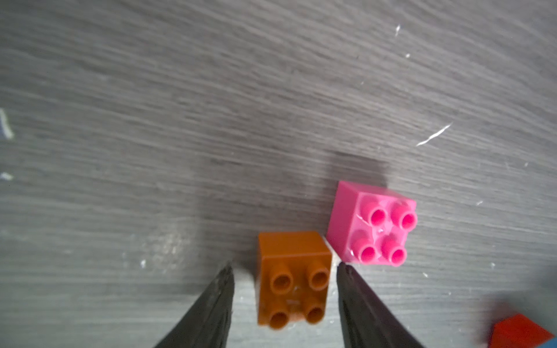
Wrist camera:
Which direction, right or left, would the pink brick at (374,218) travel in this view if relocated farther from the gripper on the same side? -> Right.
To set a sponge in the opposite half of the image from the pink brick at (374,218), should the robot put it in the left or right half? -> Left.
